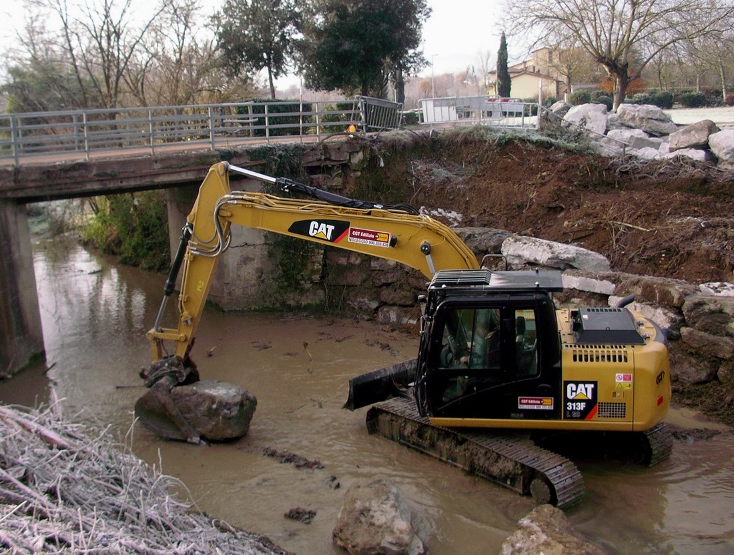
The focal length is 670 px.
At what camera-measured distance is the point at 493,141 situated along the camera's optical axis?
630 inches

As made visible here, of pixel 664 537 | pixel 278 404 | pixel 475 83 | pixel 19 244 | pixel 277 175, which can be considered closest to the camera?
pixel 664 537

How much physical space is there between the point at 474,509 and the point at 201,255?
4.97 m

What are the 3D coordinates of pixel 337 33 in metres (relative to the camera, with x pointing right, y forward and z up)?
(-0.97, 22.42, 8.16)

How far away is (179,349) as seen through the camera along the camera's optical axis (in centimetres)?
945

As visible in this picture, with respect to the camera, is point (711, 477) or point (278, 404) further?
point (278, 404)

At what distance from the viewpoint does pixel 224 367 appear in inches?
474

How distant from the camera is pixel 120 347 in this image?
1351 centimetres

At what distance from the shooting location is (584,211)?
527 inches

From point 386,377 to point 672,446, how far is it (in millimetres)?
3635

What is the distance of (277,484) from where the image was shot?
7.85 m

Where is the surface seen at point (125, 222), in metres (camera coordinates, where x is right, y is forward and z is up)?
(-7.97, 22.20, 1.82)

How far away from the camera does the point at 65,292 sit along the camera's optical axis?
60.3 ft

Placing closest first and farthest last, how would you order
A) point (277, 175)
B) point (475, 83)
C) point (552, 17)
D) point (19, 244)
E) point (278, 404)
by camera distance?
1. point (278, 404)
2. point (19, 244)
3. point (277, 175)
4. point (552, 17)
5. point (475, 83)

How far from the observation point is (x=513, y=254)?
480 inches

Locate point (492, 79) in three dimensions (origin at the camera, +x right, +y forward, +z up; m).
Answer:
(11.10, 59.62, 17.55)

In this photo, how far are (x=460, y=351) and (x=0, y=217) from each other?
9.23 m

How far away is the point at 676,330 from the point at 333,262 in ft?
25.3

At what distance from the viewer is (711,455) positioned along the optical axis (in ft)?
26.0

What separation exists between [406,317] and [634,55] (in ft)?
58.1

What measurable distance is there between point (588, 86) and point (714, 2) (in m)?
18.9

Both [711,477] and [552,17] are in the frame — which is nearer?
[711,477]

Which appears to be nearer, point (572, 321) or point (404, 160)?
point (572, 321)
